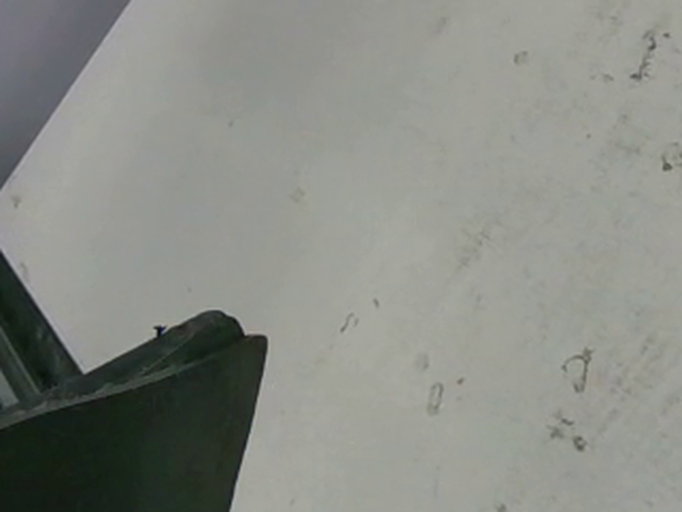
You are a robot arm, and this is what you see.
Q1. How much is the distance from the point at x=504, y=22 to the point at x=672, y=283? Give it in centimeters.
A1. Roughly 15.8 centimeters.

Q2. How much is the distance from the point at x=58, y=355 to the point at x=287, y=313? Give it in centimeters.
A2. Roughly 18.7 centimeters.

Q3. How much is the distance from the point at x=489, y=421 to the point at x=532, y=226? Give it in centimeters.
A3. Roughly 7.4 centimeters.

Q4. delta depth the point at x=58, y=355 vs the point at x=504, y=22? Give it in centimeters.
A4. Roughly 15.6 centimeters.

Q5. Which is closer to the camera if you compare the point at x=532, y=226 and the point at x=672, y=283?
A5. The point at x=672, y=283.

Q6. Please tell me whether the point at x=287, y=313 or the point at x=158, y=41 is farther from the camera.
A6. The point at x=158, y=41.

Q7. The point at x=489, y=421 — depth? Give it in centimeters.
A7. Roughly 31.8 centimeters.

